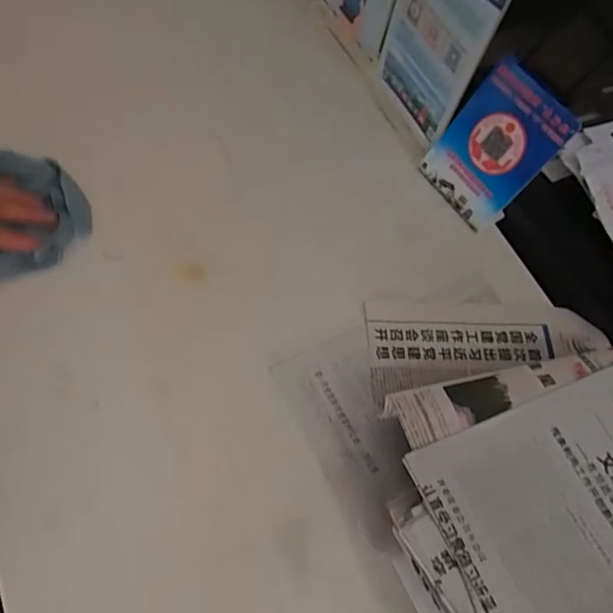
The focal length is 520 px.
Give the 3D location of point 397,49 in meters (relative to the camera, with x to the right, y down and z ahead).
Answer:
(0.115, -0.324, 0.649)

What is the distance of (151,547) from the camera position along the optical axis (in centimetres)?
43.6

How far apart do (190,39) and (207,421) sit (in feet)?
3.384

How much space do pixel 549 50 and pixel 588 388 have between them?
1.607 m

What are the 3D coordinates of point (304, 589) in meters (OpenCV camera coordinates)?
(-0.002, 0.232, 0.423)

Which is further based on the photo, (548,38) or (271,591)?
(548,38)

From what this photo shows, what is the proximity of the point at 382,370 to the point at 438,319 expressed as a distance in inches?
3.45

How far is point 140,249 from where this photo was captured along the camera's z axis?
546mm

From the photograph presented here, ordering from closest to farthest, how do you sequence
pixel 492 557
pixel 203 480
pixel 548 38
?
pixel 492 557, pixel 203 480, pixel 548 38

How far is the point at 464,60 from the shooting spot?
55.7cm

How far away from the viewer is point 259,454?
0.474 metres

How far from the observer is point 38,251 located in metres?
0.520

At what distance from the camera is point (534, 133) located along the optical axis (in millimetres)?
550

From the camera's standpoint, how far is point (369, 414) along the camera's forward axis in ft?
1.638

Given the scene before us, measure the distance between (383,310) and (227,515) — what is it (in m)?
0.255

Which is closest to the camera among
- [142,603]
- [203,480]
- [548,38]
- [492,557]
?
[492,557]

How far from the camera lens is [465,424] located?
436mm

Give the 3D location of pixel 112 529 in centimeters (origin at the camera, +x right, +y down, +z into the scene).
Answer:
(-16.6, 19.0, 43.9)

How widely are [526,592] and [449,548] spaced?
6.0 cm

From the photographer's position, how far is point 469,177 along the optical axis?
616mm

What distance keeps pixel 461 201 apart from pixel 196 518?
1.498ft

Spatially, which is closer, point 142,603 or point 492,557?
point 492,557
